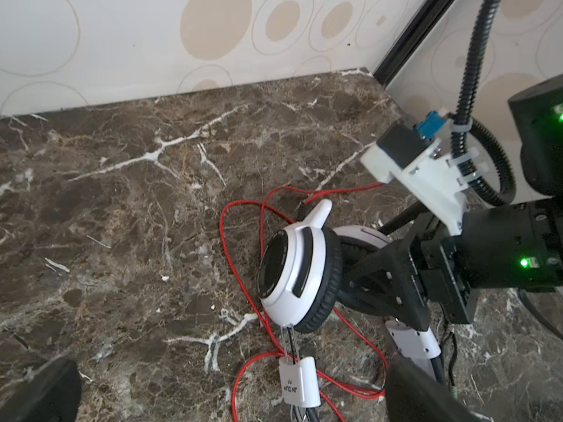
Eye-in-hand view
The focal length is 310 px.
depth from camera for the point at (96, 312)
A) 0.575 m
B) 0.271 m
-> B) 0.271 m
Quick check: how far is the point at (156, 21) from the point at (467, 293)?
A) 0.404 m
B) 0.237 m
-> A) 0.404 m
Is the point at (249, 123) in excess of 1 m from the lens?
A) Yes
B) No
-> B) No
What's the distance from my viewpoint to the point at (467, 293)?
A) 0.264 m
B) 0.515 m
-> A) 0.264 m
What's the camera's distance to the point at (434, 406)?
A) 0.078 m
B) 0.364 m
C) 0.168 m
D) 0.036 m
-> A) 0.078 m
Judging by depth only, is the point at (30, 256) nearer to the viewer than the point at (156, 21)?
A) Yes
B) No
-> A) Yes
